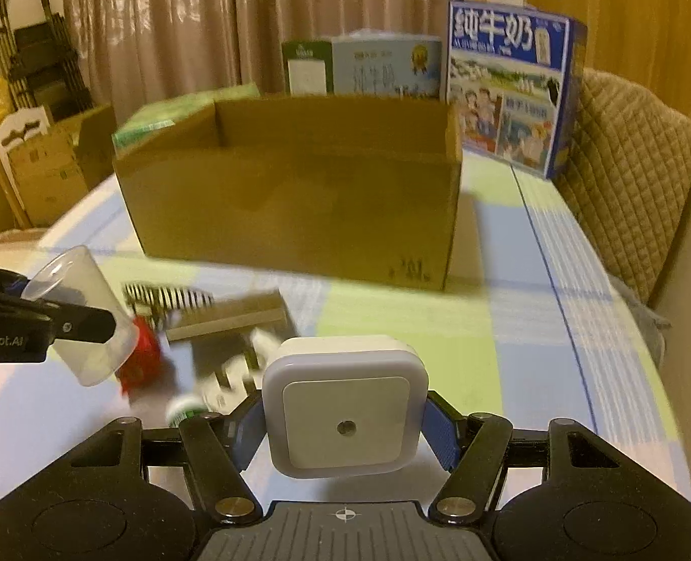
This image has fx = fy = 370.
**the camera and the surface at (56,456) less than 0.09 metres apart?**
No.

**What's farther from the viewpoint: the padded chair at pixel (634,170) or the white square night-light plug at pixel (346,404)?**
The padded chair.

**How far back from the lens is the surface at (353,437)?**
0.126 metres.

